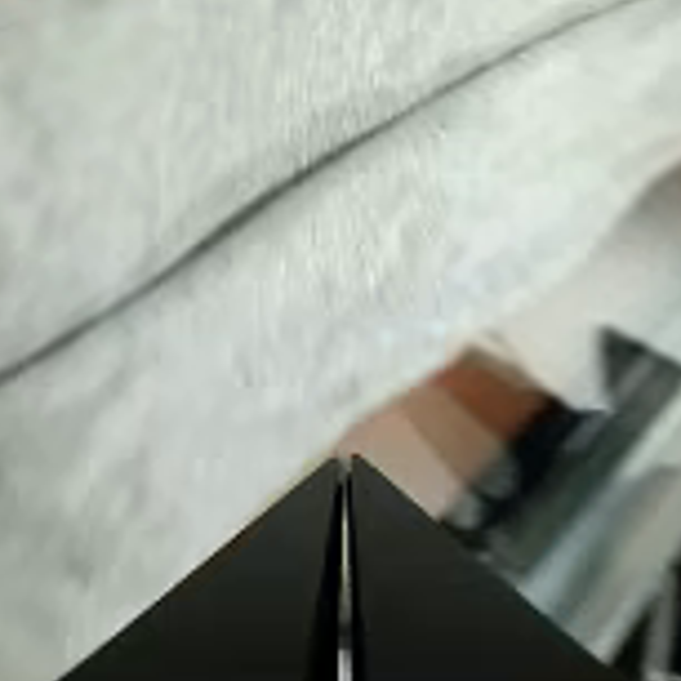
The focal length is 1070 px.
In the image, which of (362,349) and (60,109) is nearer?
(60,109)

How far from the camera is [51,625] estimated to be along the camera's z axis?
10.76 inches

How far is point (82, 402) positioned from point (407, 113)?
4.87 inches

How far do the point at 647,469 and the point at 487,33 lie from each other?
1.179ft

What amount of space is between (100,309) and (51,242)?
24mm

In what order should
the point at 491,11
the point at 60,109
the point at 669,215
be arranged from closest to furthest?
1. the point at 60,109
2. the point at 491,11
3. the point at 669,215

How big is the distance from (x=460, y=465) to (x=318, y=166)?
19.6 cm

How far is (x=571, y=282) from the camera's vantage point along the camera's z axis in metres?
0.451

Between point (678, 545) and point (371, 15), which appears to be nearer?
point (371, 15)

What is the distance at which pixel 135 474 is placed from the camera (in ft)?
0.902

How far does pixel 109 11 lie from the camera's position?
0.685ft

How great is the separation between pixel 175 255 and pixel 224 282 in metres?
0.021

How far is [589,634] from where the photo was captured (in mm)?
603

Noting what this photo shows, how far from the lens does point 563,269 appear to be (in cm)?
43.7

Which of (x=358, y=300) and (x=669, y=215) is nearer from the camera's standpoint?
(x=358, y=300)

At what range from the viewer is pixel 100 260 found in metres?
0.234

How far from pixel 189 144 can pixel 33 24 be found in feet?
0.167

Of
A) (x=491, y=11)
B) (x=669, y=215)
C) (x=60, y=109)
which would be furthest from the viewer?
(x=669, y=215)

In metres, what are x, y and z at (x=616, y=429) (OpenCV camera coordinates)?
(0.149, 0.048, 0.577)

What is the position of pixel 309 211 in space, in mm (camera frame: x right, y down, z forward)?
(-8, -35, 286)

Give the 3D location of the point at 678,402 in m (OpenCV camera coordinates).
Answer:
(0.195, 0.036, 0.616)

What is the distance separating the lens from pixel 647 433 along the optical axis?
0.595m

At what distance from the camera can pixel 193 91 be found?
9.23 inches
